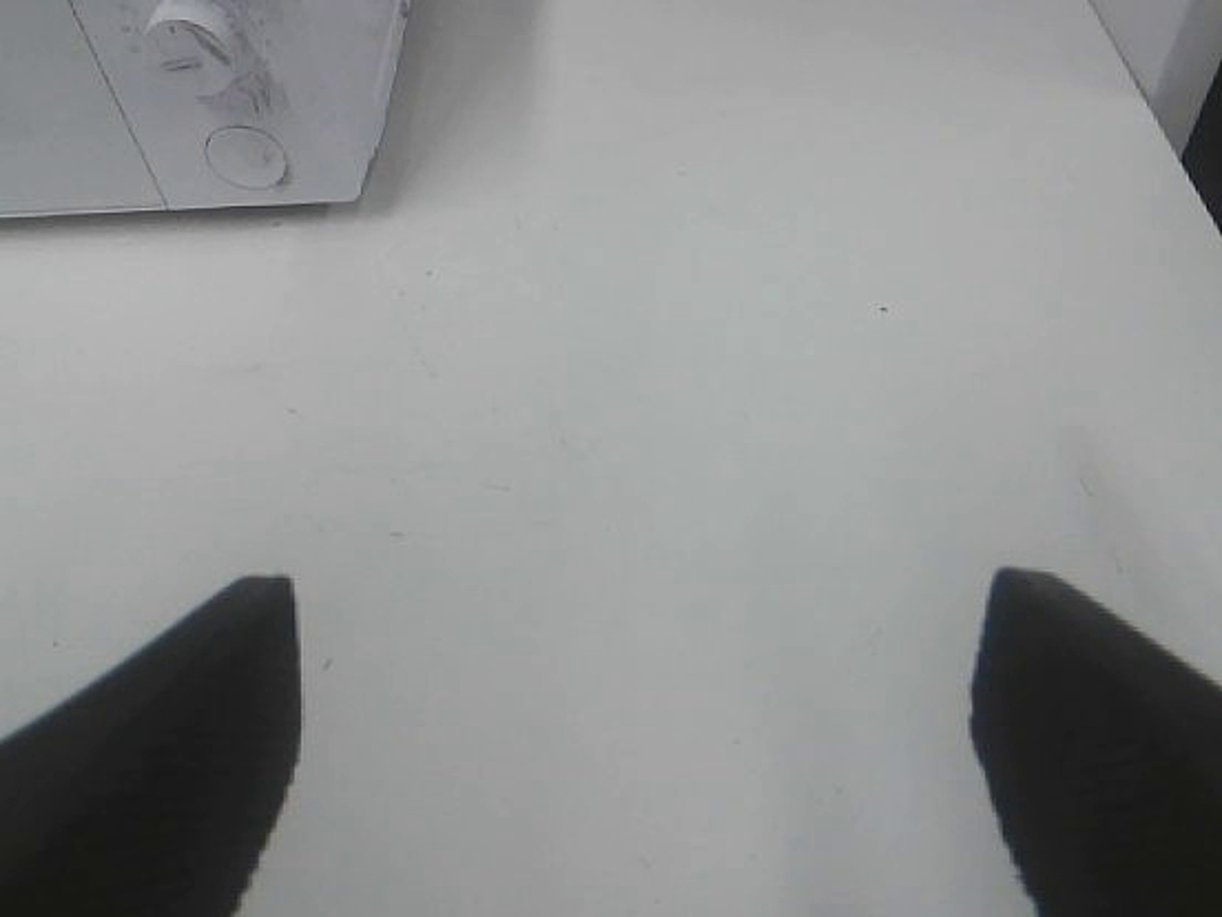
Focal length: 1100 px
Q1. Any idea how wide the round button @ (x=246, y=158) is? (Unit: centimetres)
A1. approx. 3.6 cm

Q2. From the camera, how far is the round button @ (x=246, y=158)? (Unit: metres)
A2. approx. 0.505 m

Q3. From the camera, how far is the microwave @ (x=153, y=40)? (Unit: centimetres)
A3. approx. 44.2 cm

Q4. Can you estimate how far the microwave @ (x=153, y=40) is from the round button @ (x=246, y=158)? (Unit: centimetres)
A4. approx. 7.4 cm

